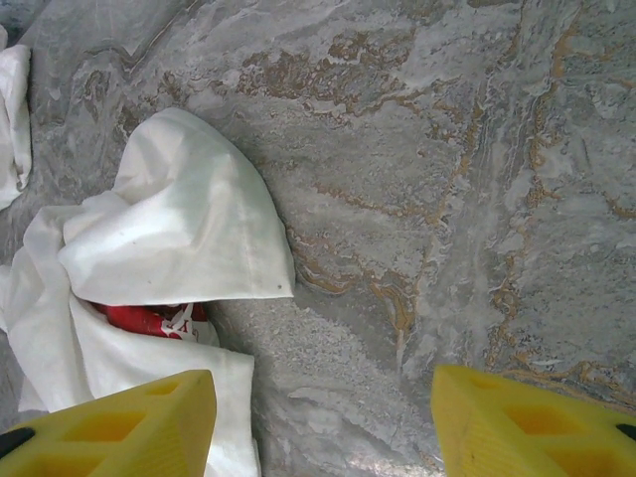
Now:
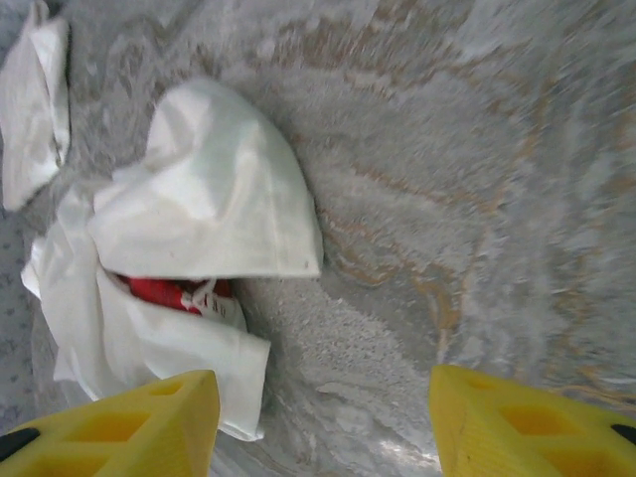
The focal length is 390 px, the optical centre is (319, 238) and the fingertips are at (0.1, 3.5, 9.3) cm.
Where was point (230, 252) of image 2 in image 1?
[206, 278]
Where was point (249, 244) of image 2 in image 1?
[225, 269]
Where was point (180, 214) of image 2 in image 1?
[156, 243]
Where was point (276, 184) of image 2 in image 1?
[249, 212]
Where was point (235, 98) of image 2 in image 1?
[206, 130]
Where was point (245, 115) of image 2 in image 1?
[217, 147]
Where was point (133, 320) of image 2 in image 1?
[112, 349]
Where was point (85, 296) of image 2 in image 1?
[58, 327]
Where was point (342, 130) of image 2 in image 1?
[304, 153]
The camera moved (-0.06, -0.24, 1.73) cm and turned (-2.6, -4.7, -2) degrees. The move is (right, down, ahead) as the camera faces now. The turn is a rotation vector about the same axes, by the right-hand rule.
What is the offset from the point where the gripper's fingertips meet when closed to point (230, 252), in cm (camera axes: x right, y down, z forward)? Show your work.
Match in image 1: (206, 278)
Lens distortion: small
With the camera's turn undone = (206, 278) rotated by (2.6, 4.7, 2) degrees = (239, 256)
Parallax in x = 239 - 230 = 9 px, too small to triangulate
Depth by eye ~ 21.8 cm
Right of the camera = (x - centre x) * depth / focal length = (230 - 319) * 21.8 / 390 = -5.0 cm
Down from the camera = (y - centre y) * depth / focal length = (252 - 238) * 21.8 / 390 = 0.8 cm
From the fingertips = (right, down, depth) - fingertips = (-5.0, 0.8, 21.8) - (0.1, 3.5, 9.3) = (-5.1, -2.7, 12.5) cm
Would the fingertips close on that exact spot? no
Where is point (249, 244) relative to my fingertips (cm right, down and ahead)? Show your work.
Match in image 1: (225, 269)
Lens distortion: small
With the camera's turn undone = (225, 269) rotated by (2.6, 4.7, 2) degrees = (258, 248)
Parallax in x = 258 - 249 = 9 px, too small to triangulate
Depth by eye ~ 21.4 cm
Right of the camera = (x - centre x) * depth / focal length = (249 - 319) * 21.4 / 390 = -3.8 cm
Down from the camera = (y - centre y) * depth / focal length = (244 - 238) * 21.4 / 390 = 0.3 cm
From the fingertips = (right, down, depth) - fingertips = (-3.8, 0.3, 21.4) - (0.1, 3.5, 9.3) = (-3.9, -3.2, 12.1) cm
Would the fingertips close on that exact spot? no
